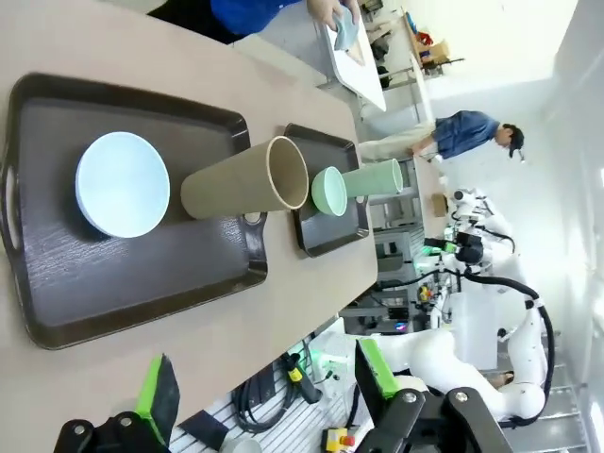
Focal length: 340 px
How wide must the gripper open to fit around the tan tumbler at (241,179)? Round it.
~0.07 meters
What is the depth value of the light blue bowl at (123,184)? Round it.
~0.35 meters
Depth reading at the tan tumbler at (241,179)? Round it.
~0.38 meters
